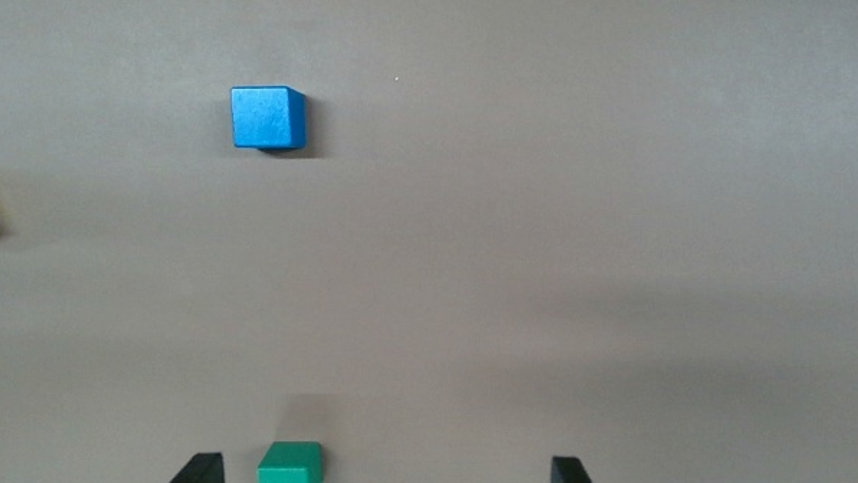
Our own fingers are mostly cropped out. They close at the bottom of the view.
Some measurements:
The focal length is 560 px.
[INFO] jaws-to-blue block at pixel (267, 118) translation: Left by 0.121 metres, up by 0.149 metres and forward by 0.313 metres
